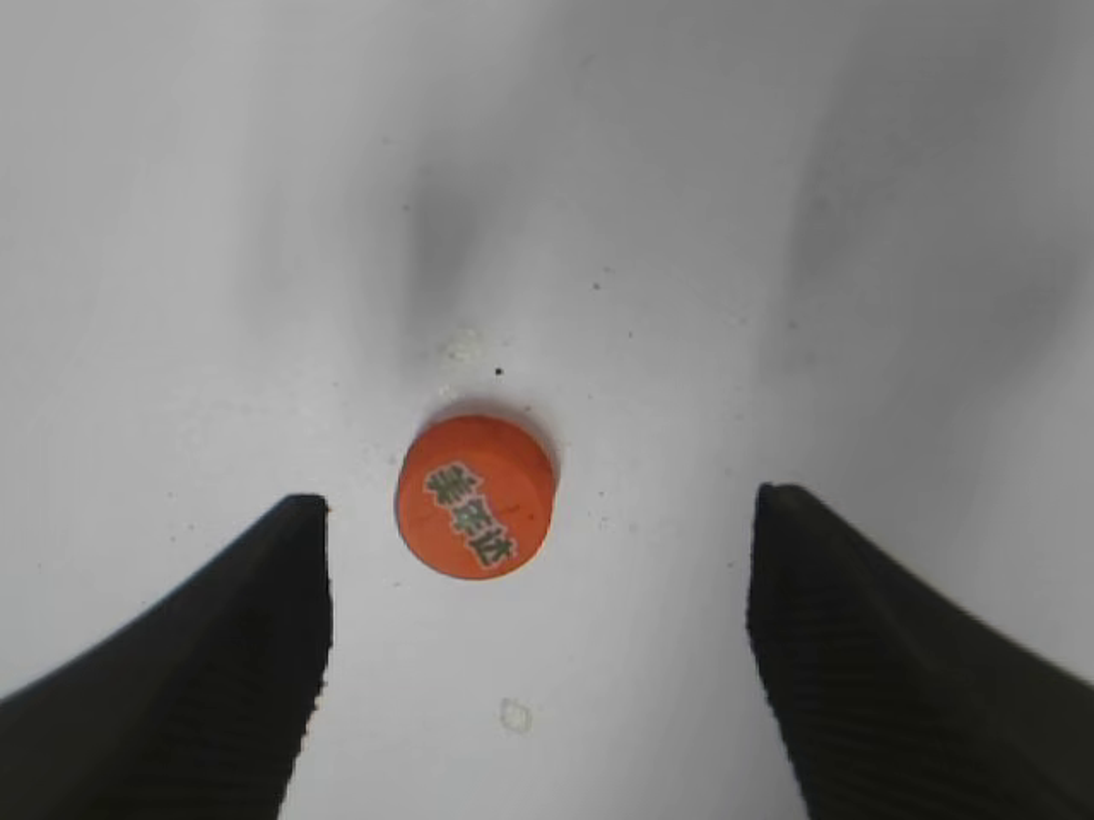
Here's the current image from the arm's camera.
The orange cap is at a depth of 14.1 cm.
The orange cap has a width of 2.6 cm.
